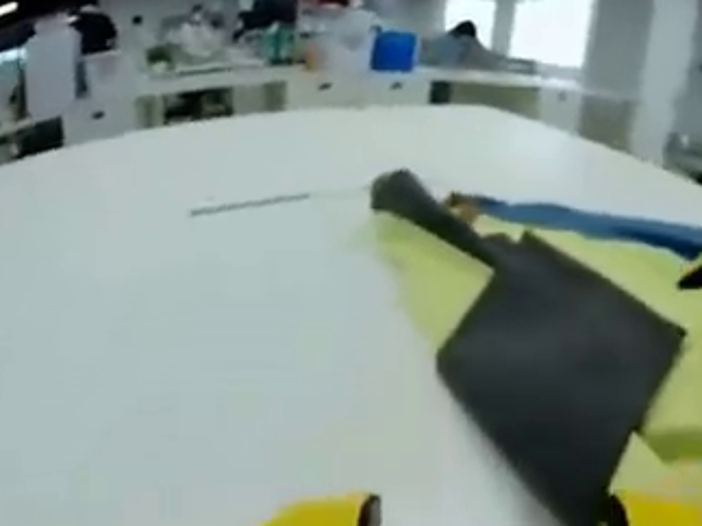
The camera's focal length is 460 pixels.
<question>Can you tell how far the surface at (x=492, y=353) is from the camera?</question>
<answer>22.4 cm</answer>
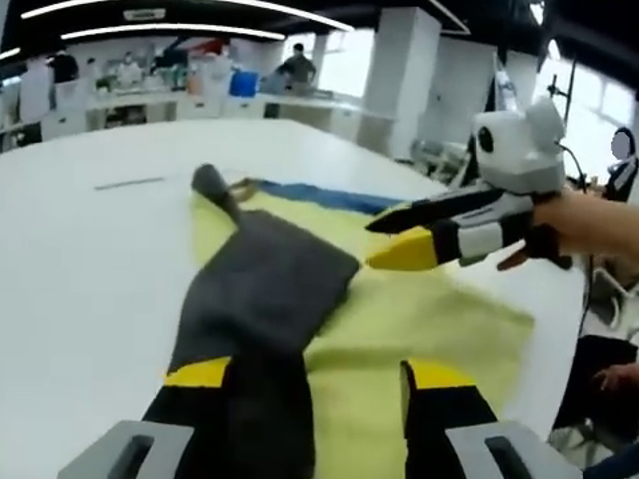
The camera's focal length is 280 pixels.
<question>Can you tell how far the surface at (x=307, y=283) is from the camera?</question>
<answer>24.1 cm</answer>
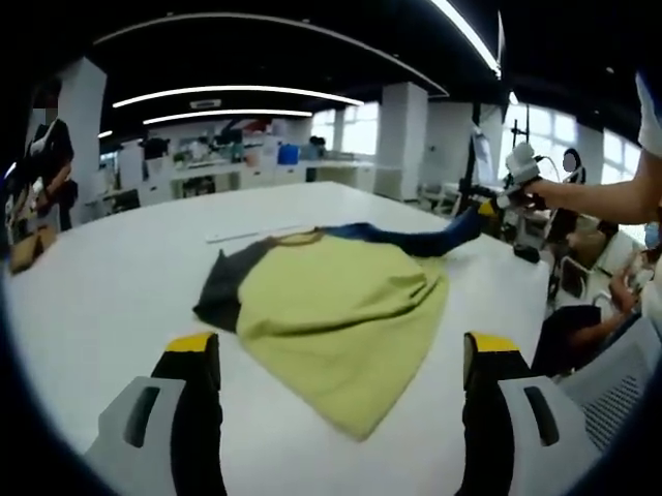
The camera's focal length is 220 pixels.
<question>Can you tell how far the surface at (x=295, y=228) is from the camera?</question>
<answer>54.6 cm</answer>
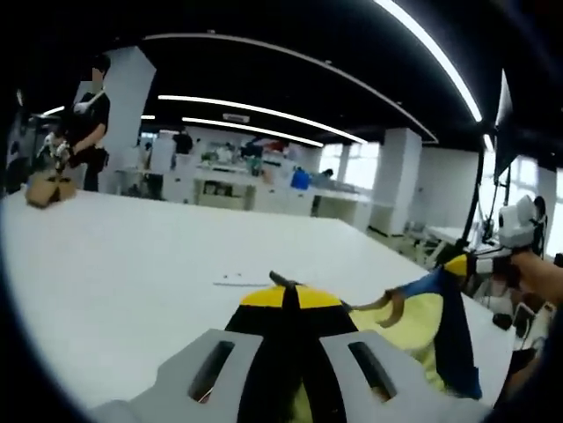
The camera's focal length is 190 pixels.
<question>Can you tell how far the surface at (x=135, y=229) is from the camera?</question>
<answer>46.2 cm</answer>
